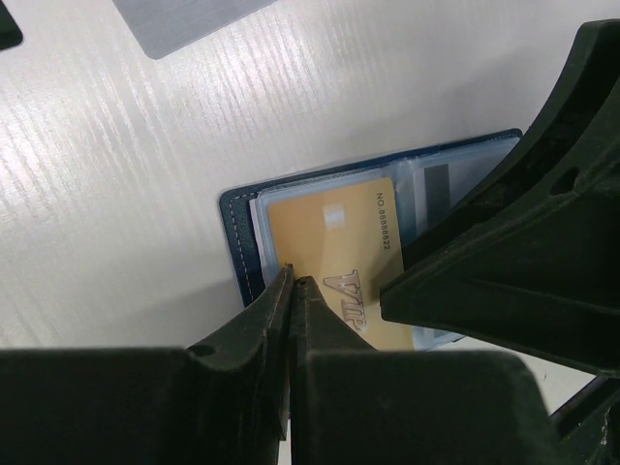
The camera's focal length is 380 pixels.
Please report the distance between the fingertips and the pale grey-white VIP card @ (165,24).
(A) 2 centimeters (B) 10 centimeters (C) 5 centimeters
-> (B)
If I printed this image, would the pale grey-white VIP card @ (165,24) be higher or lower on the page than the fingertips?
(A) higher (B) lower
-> (A)
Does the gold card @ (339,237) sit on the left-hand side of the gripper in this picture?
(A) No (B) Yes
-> (A)
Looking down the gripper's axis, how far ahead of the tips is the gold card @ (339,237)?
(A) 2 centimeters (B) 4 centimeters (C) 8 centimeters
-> (A)
